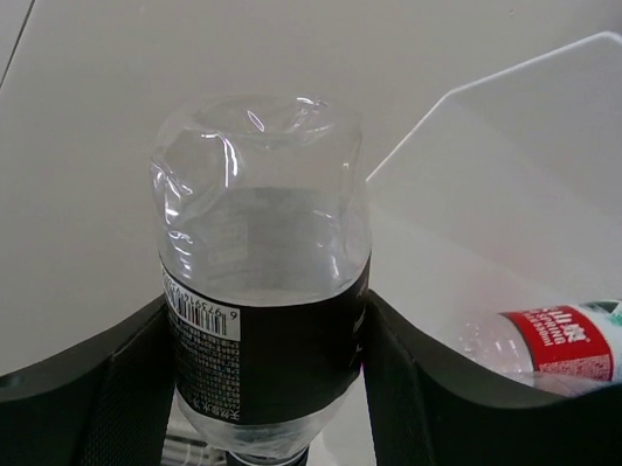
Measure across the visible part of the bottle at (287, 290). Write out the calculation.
True span ≈ 5.4 cm
Edge pixels: (167, 301), (366, 283)
Span in the image = √((366 - 167)² + (301 - 283)²) = 200 px
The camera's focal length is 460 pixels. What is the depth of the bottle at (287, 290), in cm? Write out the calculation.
Distance = focal length × true span / span in the image = 460 × 5.4 / 200 = 12.4 cm
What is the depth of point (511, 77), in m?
0.223
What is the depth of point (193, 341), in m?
0.101
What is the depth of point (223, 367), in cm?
11.5
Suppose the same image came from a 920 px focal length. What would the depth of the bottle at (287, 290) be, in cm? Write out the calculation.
Distance = focal length × true span / span in the image = 920 × 5.4 / 200 = 24.8 cm
